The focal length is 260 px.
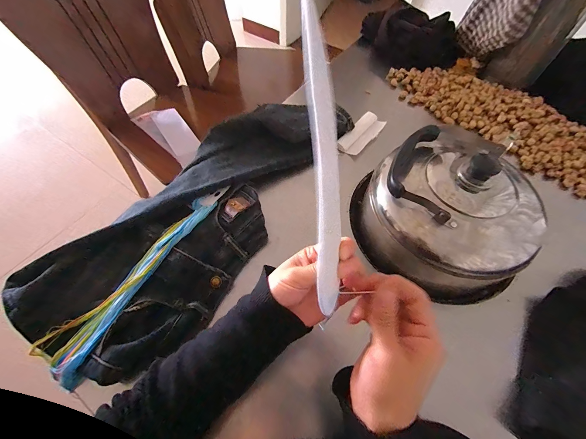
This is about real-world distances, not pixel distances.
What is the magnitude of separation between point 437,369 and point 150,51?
1213 mm

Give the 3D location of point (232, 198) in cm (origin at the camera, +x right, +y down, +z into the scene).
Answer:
(-10.3, -3.5, 45.3)

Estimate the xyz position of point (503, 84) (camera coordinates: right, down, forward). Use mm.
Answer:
(538, -344, 675)

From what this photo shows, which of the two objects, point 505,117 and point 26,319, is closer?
point 26,319

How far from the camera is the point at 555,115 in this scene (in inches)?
23.65

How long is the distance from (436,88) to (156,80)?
96.9cm

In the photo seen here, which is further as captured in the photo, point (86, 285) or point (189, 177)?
point (189, 177)

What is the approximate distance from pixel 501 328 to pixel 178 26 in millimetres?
1222

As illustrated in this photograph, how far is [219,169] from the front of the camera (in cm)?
51.6

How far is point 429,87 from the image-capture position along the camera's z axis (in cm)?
66.7

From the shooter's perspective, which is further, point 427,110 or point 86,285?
point 427,110

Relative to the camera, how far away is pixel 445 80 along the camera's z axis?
2.226ft

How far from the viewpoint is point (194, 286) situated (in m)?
0.39

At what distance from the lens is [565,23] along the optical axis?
565 mm

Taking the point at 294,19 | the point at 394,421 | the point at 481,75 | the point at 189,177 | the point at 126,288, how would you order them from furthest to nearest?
the point at 294,19
the point at 481,75
the point at 189,177
the point at 126,288
the point at 394,421

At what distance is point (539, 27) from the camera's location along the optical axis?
1.921 feet

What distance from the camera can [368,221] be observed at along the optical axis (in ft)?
1.41

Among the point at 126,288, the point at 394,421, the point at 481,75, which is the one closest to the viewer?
the point at 394,421

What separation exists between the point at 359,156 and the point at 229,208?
0.30 meters

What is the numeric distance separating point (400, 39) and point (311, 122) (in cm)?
72.8

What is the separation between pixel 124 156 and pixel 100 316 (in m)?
0.98

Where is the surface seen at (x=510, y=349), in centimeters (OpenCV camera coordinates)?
(31.1, 18.6, 37.8)

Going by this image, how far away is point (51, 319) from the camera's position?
0.36 meters
